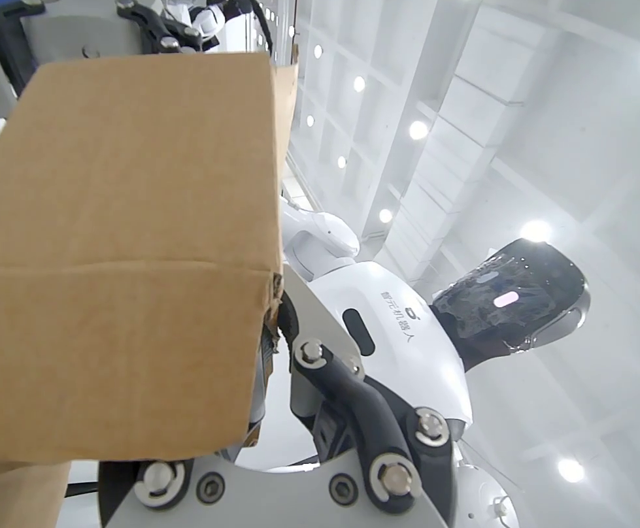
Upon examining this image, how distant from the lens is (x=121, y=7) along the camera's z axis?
0.437 feet

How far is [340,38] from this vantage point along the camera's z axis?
5.55m

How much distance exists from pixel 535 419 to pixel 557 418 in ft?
0.88

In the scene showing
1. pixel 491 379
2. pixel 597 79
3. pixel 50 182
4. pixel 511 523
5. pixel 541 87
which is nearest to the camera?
pixel 50 182

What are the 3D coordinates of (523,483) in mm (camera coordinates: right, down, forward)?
(2601, 2777, 4043)

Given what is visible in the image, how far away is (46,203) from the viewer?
0.192ft

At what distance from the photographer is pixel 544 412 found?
3784 mm

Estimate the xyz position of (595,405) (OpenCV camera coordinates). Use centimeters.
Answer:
(282.2, 143.9, 332.6)

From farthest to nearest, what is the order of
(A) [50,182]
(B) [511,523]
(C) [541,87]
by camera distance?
(C) [541,87] > (B) [511,523] > (A) [50,182]

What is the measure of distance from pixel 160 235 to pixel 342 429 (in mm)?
62

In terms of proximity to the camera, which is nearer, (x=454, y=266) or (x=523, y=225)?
(x=523, y=225)

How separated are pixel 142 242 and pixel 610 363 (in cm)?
436.1

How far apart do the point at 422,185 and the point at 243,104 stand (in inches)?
198.71

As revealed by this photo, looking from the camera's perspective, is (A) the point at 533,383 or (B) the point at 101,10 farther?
(A) the point at 533,383

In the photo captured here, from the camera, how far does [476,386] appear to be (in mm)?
4482

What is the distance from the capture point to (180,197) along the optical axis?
0.07 m

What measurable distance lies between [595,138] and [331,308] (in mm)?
4257

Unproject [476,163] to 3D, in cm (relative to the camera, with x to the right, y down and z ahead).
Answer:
(194.0, -125.6, 414.0)

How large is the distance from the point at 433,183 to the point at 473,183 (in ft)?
1.69

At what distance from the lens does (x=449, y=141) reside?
438.4 cm

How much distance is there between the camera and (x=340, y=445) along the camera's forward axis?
3.01 inches

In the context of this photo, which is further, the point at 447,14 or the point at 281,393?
the point at 447,14

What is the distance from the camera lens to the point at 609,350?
10.511ft
